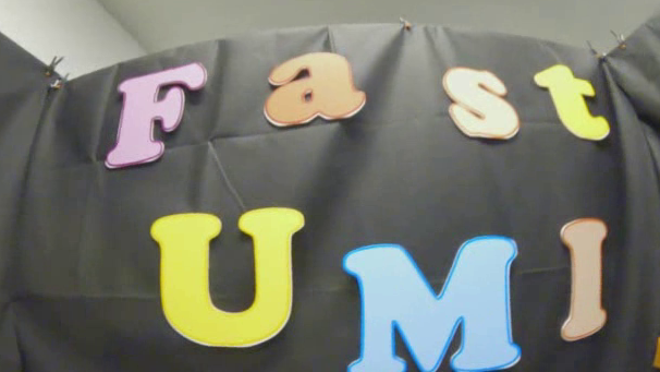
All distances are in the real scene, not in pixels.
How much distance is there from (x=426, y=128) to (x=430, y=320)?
46.8cm

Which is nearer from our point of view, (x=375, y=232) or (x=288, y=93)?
(x=375, y=232)

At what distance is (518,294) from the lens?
618 mm

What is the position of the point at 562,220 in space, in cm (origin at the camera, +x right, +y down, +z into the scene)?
(53.7, 6.2, 67.0)

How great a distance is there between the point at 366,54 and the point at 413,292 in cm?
67.9

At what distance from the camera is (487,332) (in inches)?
23.56

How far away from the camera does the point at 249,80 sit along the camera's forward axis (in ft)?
2.851

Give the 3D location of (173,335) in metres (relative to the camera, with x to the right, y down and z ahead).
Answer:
(-0.330, 0.349, 0.615)

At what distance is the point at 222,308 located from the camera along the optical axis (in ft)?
2.134

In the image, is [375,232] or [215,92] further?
[215,92]

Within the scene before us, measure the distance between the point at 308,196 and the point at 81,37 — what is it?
5.850 ft

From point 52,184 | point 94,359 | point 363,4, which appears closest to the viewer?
point 94,359

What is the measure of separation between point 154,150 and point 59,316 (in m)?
0.549

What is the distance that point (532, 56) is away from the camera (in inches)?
33.85

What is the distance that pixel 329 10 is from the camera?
2001 millimetres

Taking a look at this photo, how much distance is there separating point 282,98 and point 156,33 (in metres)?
1.858

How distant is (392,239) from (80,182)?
2.690 ft

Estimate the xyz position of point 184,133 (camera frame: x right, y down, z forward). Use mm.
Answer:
(-360, -162, 819)

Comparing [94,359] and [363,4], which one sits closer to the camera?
[94,359]

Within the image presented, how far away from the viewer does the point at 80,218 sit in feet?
2.389

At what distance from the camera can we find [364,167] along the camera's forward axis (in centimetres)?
74.0

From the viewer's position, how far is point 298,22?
2.106 m

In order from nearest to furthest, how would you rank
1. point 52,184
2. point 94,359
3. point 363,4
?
point 94,359 → point 52,184 → point 363,4
